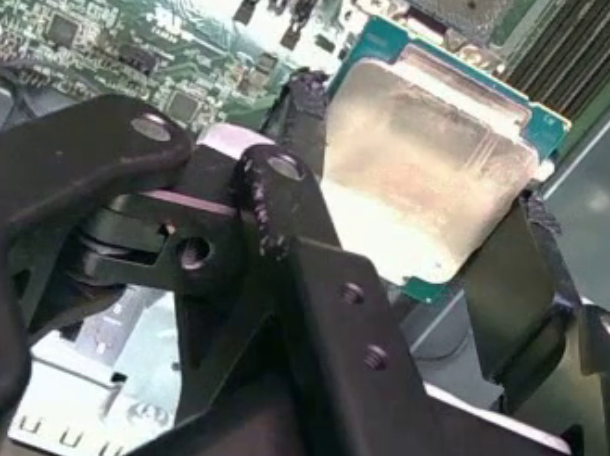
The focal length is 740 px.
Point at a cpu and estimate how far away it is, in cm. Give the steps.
Pixel: (423, 171)
Opposite edges: (327, 113), (504, 214)
Apparent size = √((504 - 327)² + (214 - 113)²) = 204 px
Real size ≈ 4.2 cm
Depth = focal length · real size / apparent size = 740 · 4.2 / 204 = 15.2 cm
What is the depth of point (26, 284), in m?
0.087
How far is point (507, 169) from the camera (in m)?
0.147
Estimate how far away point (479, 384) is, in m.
0.328
